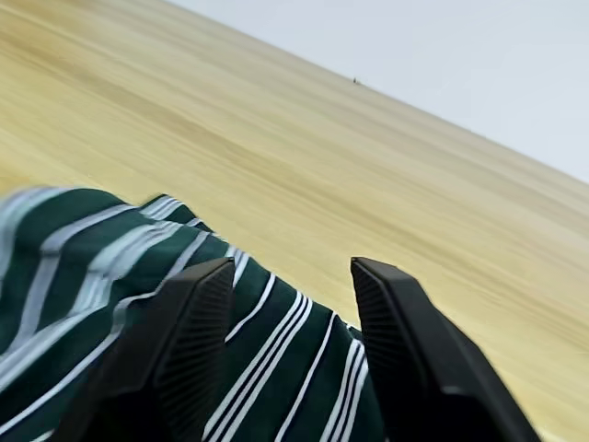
Input: Report the depth value at the striped cloth at pixel (75, 267).
1) 27.6 centimeters 2) 13.4 centimeters
Output: 2)
Input: is pixel (498, 103) more distant from the lens than pixel (43, 100)
1) Yes 2) No
Output: 1)
Input: camera to pixel (252, 213) distance pls
1) 6.0 centimeters 2) 20.7 centimeters 3) 11.1 centimeters 4) 38.5 centimeters
Output: 2)
Input: how far away is pixel (246, 89) from the camera in this shot
1) 37.0 centimeters 2) 24.0 centimeters
Output: 1)
Input: What's the camera depth reading for pixel (464, 82)?
1) 46.8 centimeters 2) 28.2 centimeters
Output: 1)
